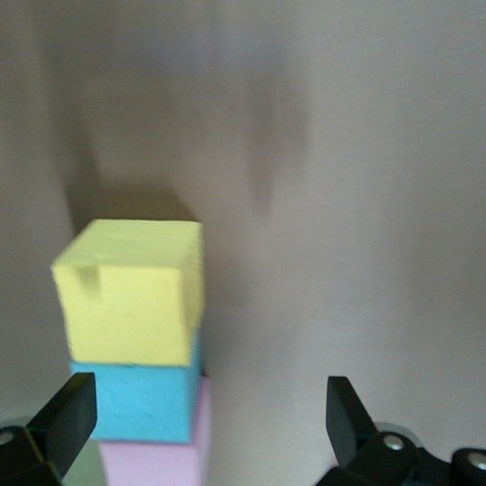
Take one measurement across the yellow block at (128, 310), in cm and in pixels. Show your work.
Real size ≈ 7.9 cm
Edges: (128, 220), (128, 362)
Apparent size = 362 − 220 = 142 px
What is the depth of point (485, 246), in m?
0.225
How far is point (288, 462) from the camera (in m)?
0.317
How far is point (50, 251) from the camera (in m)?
0.246
